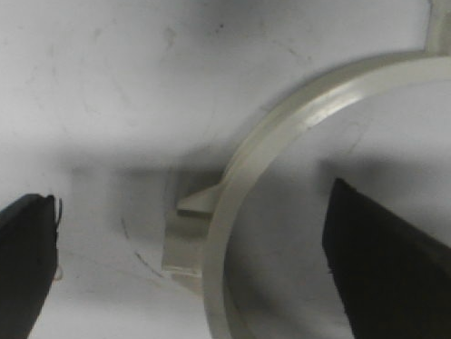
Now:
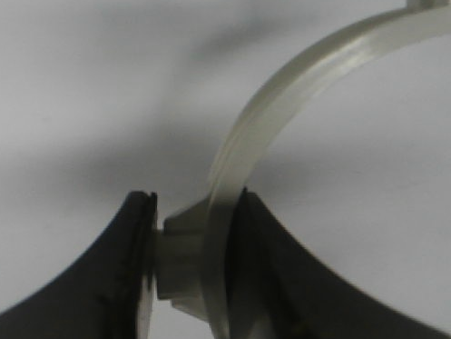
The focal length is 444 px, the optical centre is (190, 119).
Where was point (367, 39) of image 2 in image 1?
moved
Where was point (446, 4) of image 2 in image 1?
moved
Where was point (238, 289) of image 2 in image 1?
on the gripper
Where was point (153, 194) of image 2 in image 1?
on the gripper
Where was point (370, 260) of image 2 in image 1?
out of view
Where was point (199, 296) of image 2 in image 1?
moved
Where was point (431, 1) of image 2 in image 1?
moved
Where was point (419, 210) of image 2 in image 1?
out of view
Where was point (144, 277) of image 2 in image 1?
on the gripper
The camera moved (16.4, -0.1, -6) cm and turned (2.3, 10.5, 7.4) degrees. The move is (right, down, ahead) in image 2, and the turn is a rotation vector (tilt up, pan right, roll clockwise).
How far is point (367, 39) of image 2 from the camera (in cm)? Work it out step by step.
In image 1: it moved, so can't triangulate
Depth ≈ 10.5 cm
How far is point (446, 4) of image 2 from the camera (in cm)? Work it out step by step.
In image 1: it moved, so can't triangulate
Depth ≈ 10.4 cm
